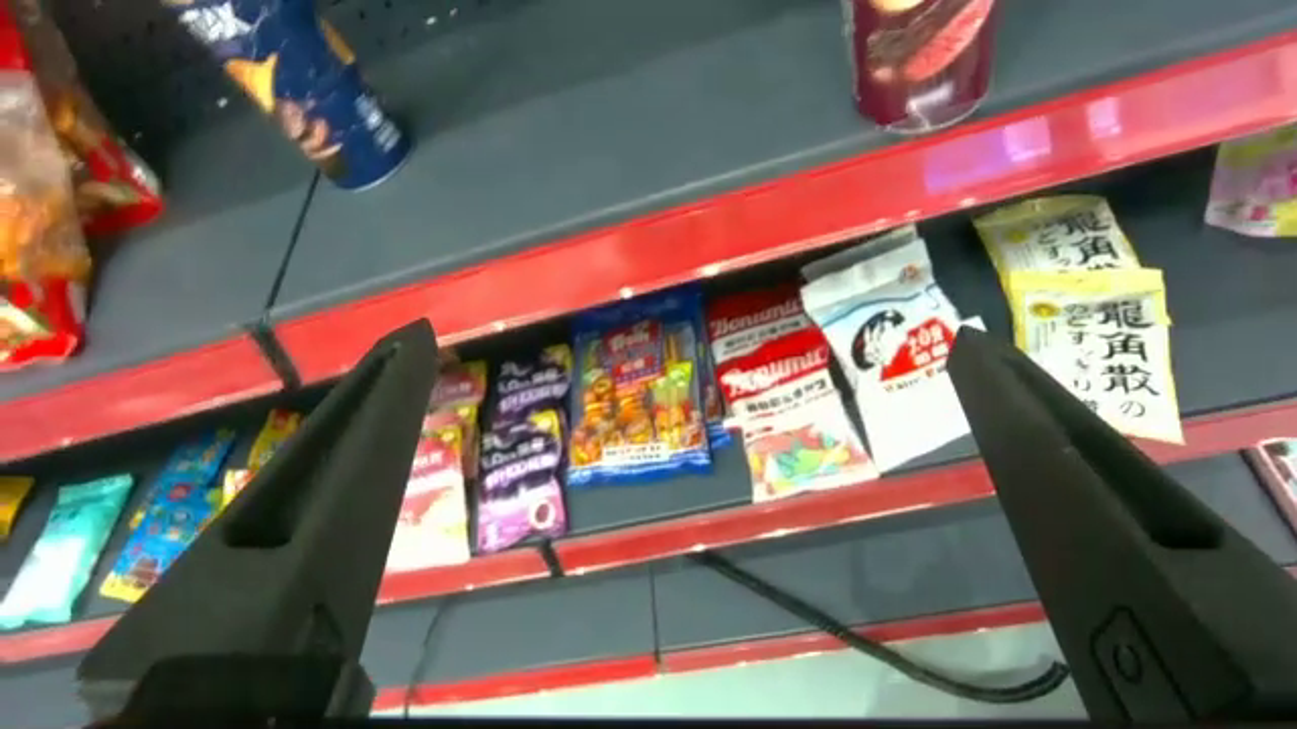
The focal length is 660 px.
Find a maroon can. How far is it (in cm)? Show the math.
Pixel: (921, 41)
Edge pixels: (854, 66), (989, 66)
Span in pixels = 989 - 854 = 135 px
Real span ≈ 5.9 cm
Depth = focal length × real span / span in pixels = 660 × 5.9 / 135 = 28.8 cm
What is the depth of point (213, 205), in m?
0.52
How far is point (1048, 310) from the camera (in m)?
0.66
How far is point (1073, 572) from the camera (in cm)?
8.8
